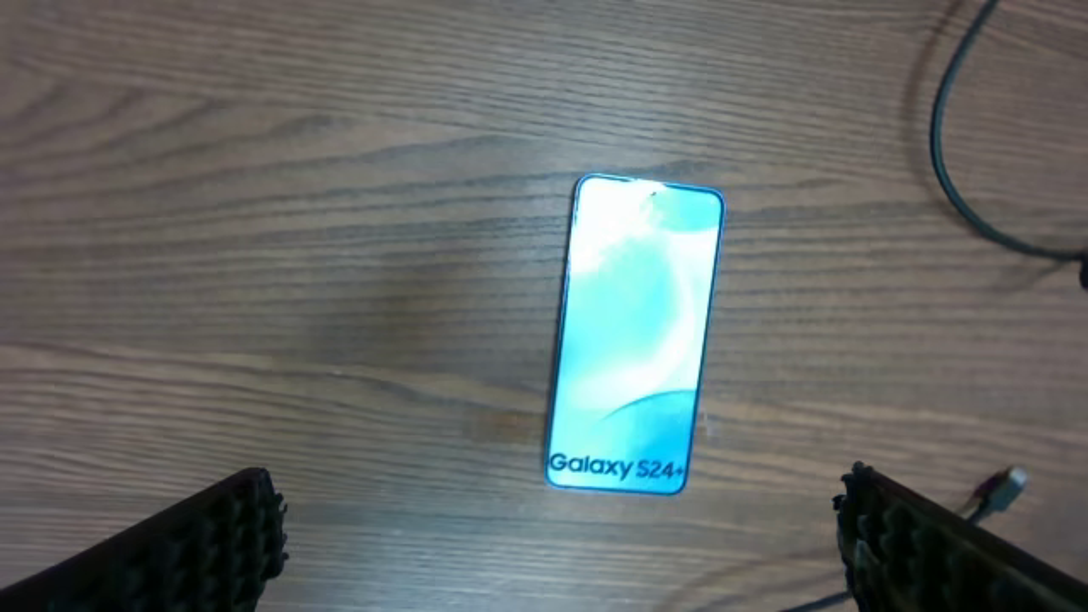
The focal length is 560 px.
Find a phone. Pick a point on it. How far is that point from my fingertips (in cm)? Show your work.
Where the fingertips would meet: pixel (540, 502), depth ≈ 9.5 cm
Phone: pixel (648, 223), depth ≈ 27.2 cm
Ahead = object depth − fingertip depth = 27.2 − 9.5 = 17.7 cm
Right of the fingertips ≈ 5.2 cm
Down from the fingertips ≈ -7.5 cm
Distance = √(ahead² + right² + down²) = √(17.7² + 5.2² + (-7.5)²) = 19.9 cm
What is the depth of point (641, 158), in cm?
27.8
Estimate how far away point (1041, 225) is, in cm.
30.2
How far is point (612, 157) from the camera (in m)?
0.277
